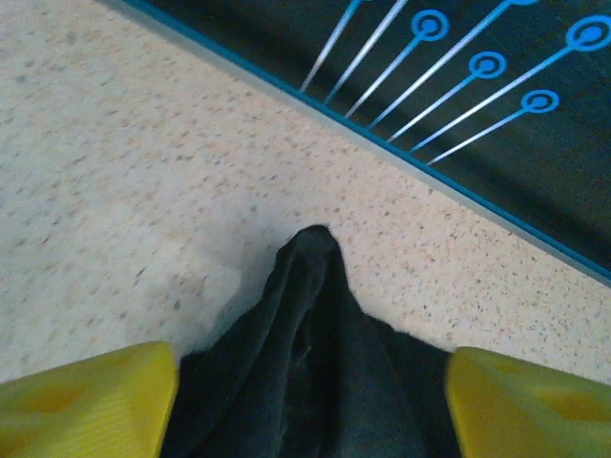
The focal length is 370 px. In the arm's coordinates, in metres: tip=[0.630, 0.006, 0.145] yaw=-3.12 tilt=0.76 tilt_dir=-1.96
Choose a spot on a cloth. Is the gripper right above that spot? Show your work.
Cloth: pixel (308, 377)
Where the gripper would land: (238, 335)
Gap right in the image ≈ 0.042 m
Gap up in the image ≈ -0.025 m
Image right, in the arm's axes = (cos(yaw), sin(yaw)) = (cos(-3.12), sin(-3.12)) = (-1.000, -0.022)
Image up, in the arm's axes = (-sin(yaw), cos(yaw)) = (0.022, -1.000)
Move = gap right × image right + gap up × image up = 0.042 × (-1.000, -0.022) + (-0.025) × (0.022, -1.000) = (-0.043, 0.024) m
New position = tip + move = (0.630, 0.006) + (-0.043, 0.024) = (0.587, 0.030) m
Distance to move = √((-0.043)² + 0.024²) = 0.049 m
Lined up (within 0.02 m)? 0.049 ≥ 0.02, so no
